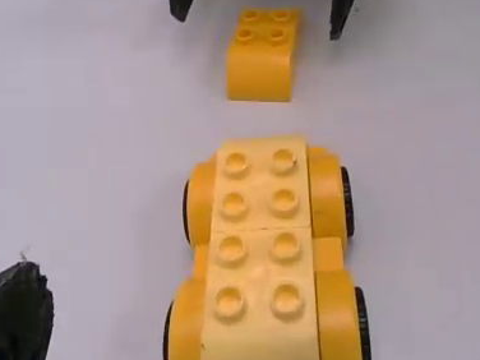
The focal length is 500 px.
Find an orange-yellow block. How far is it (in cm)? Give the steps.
Location: (262, 46)
Endpoints: (227, 53), (292, 55)
Apparent size = √((292 − 227)² + (55 − 53)²) = 65 px
Actual size ≈ 3.2 cm
Distance from the camera = focal length × actual size ÷ apparent size = 500 × 3.2 ÷ 65 = 24.6 cm
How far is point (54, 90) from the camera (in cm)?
26.8
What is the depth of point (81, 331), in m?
0.177
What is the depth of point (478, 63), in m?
0.255
